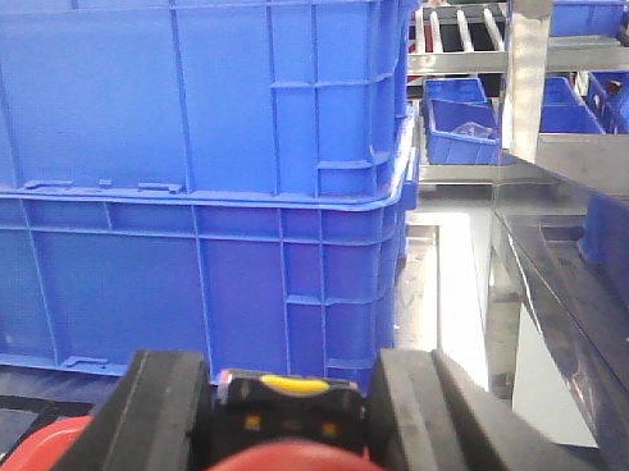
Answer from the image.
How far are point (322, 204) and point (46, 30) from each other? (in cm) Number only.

22.2

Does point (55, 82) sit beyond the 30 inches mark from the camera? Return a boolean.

false

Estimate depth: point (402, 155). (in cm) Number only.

49.2

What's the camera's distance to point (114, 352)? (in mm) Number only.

528

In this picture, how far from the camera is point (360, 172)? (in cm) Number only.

42.9

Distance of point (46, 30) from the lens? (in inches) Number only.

16.8

